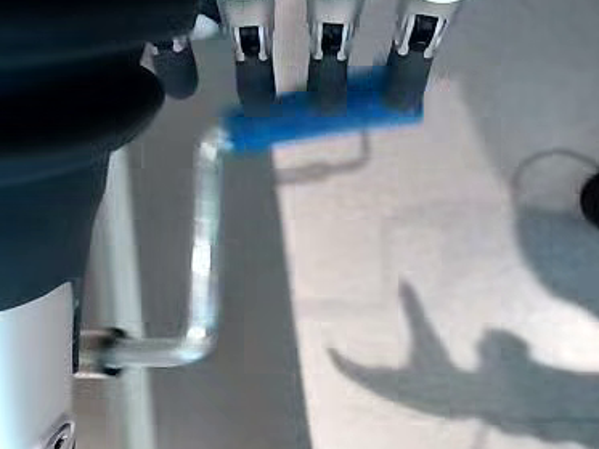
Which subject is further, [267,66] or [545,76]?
[545,76]

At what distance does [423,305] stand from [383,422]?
5.47 inches

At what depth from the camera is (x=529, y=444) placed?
0.527 metres

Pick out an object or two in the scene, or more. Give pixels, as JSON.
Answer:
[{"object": "blue grip", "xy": [278, 121]}, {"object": "bent metal crank", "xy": [204, 244]}]

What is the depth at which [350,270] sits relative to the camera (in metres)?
0.572

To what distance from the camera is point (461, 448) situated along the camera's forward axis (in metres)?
0.546

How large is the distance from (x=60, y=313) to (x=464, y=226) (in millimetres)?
497

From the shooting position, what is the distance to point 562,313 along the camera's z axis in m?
0.516

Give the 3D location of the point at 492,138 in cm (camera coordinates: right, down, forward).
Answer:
(19.6, -8.8, 52.9)

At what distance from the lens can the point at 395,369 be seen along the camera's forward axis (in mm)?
565

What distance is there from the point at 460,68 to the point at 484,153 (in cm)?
9.2

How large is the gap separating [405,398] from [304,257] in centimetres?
18.8

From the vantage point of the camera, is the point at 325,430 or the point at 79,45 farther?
the point at 325,430

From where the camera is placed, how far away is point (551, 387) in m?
0.521

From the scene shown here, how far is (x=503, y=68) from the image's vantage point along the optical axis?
0.523 meters

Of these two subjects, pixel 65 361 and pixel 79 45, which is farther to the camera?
pixel 65 361

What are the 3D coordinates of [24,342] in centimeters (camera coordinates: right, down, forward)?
(-4.8, 2.1, 8.7)

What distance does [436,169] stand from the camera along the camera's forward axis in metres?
0.545
